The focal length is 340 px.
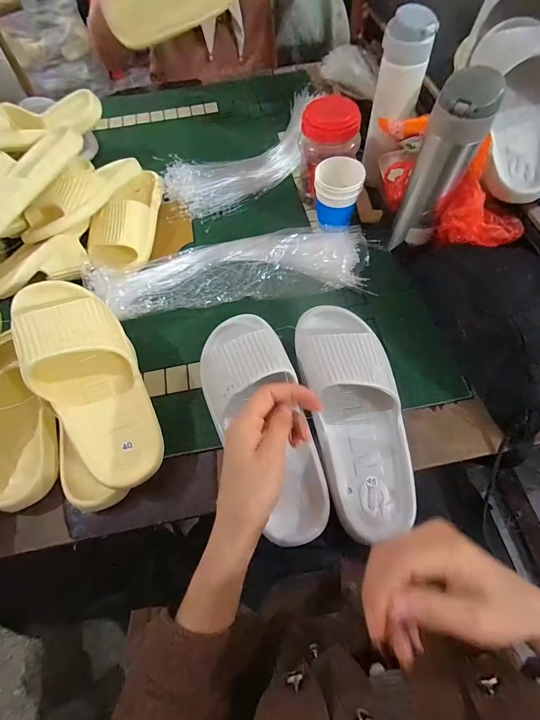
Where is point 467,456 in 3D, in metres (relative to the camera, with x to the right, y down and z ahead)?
(0.237, 0.115, 0.405)

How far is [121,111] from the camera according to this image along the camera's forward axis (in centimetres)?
103.9

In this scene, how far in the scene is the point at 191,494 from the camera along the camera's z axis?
40.5 centimetres

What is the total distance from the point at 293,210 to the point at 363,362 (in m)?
0.34

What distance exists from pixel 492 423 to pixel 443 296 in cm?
18.2

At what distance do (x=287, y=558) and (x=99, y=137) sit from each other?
91.7 cm

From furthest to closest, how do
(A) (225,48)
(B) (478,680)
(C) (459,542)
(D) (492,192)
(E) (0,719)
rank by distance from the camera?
(A) (225,48) → (D) (492,192) → (E) (0,719) → (B) (478,680) → (C) (459,542)

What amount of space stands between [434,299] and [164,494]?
17.54 inches

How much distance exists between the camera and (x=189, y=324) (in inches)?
19.74

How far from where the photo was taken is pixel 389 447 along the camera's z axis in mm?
395

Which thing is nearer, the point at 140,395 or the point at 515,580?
the point at 515,580

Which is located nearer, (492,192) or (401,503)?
(401,503)

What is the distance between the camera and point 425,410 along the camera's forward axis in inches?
17.04

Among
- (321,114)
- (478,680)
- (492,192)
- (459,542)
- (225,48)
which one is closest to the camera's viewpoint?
(459,542)

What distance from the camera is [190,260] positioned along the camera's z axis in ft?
1.75

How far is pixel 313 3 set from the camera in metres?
1.07

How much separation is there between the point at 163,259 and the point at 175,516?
1.224 feet

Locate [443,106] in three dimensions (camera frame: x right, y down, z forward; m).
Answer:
(0.190, -0.277, 0.370)

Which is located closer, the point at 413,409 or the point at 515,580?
the point at 515,580

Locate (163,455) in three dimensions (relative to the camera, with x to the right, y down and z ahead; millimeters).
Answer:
(-124, 111, 393)

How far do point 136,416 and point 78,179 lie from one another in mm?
401

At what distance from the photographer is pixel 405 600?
20.9cm

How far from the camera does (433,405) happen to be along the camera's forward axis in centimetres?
43.6
